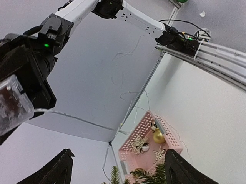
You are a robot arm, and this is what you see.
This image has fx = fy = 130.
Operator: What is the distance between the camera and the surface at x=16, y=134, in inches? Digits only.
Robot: 22.6
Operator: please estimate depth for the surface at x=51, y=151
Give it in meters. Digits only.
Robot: 0.626
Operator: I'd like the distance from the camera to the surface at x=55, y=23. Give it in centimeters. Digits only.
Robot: 20.3
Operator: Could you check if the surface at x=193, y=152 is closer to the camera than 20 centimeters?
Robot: no
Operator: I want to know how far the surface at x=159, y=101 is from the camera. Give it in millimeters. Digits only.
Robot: 597
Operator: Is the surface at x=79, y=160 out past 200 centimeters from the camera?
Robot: no
